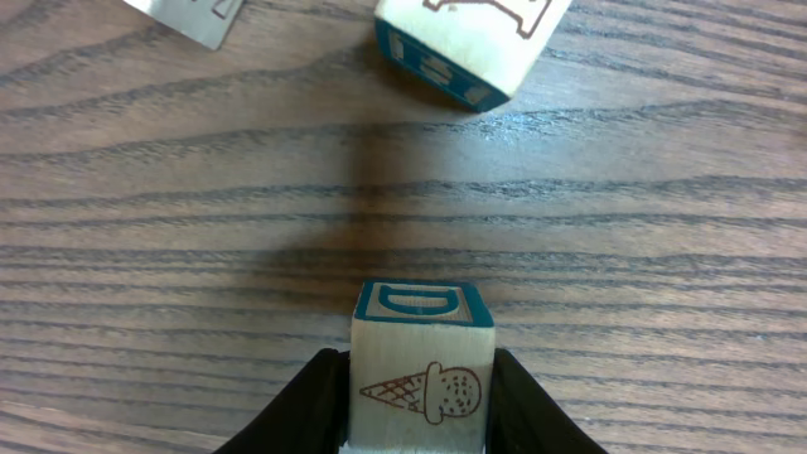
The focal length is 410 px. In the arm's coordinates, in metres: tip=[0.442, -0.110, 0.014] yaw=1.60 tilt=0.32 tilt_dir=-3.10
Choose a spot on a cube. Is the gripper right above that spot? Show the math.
Cube: at (421, 332)
Going straight down, the gripper lands at: (401, 373)
Gap right in the image ~ 0.004 m
Gap up in the image ~ 0.015 m
Image right, in the arm's axes = (cos(yaw), sin(yaw)) = (cos(1.60), sin(1.60)) = (-0.029, 1.000)
Image up, in the arm's axes = (-sin(yaw), cos(yaw)) = (-1.000, -0.029)
Move = gap right * image right + gap up * image up = 0.004 * (-0.029, 1.000) + 0.015 * (-1.000, -0.029) = (-0.015, 0.004) m
Target = tip + move = (0.442, -0.110) + (-0.015, 0.004) = (0.427, -0.106) m
Length of the move = sqrt((-0.015)**2 + 0.004**2) = 0.016 m
Lined up (within 0.02 m)? 0.016 < 0.02, so yes
